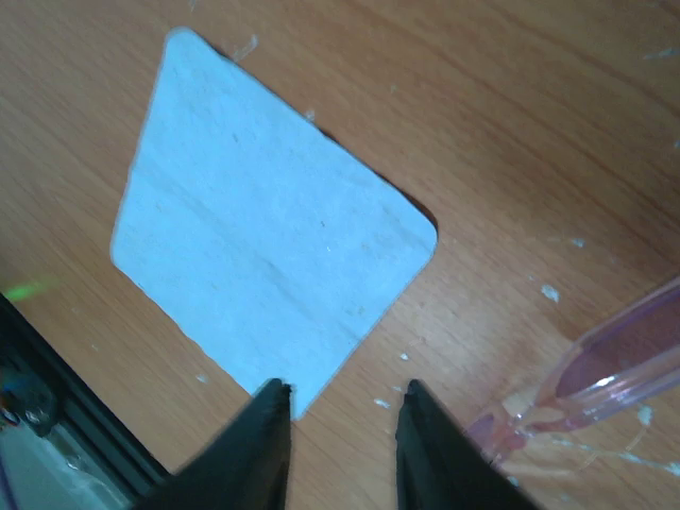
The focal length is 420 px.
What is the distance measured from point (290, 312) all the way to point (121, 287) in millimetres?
118

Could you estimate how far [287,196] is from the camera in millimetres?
168

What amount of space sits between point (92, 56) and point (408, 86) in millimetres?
158

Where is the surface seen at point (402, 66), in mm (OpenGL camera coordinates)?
(20, 60, -134)

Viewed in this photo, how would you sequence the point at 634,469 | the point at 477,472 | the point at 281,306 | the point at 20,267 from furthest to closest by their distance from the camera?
the point at 20,267
the point at 281,306
the point at 634,469
the point at 477,472

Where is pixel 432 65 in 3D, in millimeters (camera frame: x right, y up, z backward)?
(29, 59, -130)

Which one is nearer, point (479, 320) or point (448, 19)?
point (448, 19)

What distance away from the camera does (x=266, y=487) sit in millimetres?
67

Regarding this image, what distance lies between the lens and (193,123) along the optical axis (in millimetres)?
180

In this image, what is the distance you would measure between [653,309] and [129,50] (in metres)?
0.226

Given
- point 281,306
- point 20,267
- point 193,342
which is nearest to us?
point 281,306

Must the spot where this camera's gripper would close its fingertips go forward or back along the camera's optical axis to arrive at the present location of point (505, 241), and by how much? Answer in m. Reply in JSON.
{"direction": "forward", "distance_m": 0.040}

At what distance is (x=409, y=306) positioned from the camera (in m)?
0.158

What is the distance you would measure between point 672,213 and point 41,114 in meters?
0.288

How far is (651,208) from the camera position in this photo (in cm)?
11.5

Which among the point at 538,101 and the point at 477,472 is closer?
the point at 477,472

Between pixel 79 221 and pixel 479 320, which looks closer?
pixel 479 320

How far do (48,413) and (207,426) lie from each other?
0.156 m

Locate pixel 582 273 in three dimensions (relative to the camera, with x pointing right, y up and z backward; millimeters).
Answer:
(75, -6, -127)

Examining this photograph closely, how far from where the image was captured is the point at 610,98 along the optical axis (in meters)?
0.112

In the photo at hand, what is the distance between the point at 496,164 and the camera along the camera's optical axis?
0.130 metres

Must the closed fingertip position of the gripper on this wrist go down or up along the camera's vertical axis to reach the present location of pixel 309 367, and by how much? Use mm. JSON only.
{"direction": "down", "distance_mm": 20}

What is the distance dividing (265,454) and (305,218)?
0.371 feet

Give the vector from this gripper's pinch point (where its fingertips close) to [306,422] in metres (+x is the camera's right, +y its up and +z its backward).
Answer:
(-0.018, -0.050, -0.107)

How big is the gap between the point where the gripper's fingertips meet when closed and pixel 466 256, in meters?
0.070

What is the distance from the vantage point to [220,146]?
0.580 ft

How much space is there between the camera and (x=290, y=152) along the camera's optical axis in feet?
0.531
